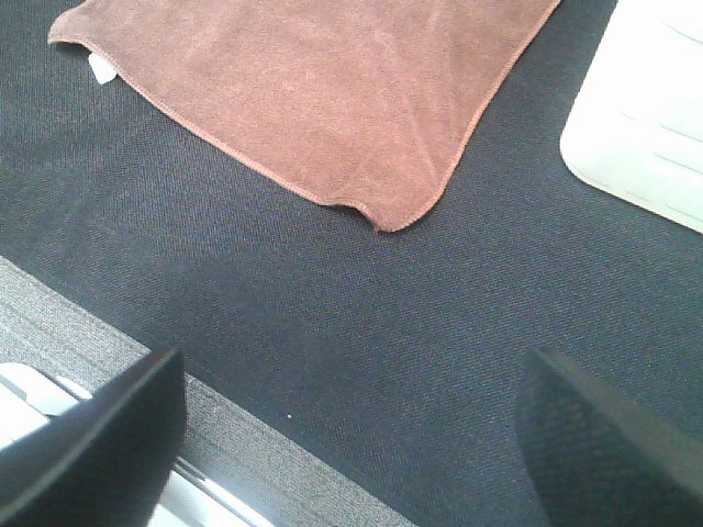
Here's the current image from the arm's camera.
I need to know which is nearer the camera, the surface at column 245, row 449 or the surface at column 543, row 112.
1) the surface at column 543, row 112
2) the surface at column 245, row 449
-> 2) the surface at column 245, row 449
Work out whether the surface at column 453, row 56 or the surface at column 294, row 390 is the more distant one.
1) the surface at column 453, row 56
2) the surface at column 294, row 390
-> 1) the surface at column 453, row 56
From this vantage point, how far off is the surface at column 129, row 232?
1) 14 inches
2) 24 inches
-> 1) 14 inches
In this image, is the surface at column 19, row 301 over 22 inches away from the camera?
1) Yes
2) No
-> 2) No
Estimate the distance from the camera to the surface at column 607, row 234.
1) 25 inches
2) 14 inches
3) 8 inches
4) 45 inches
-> 2) 14 inches
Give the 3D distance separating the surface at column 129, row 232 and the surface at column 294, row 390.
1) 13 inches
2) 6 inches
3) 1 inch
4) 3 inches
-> 2) 6 inches
